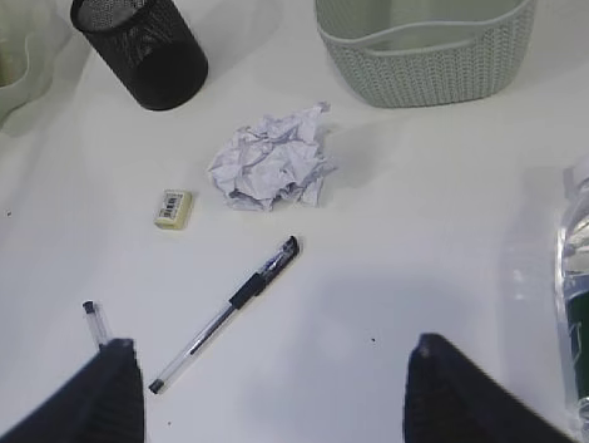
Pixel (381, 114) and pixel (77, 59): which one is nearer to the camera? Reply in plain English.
Pixel (381, 114) is the nearer one.
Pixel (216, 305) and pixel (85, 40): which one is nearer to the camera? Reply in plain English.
Pixel (216, 305) is the nearer one.
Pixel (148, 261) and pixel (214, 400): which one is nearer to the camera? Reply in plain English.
Pixel (214, 400) is the nearer one.
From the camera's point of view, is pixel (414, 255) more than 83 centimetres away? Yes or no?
no
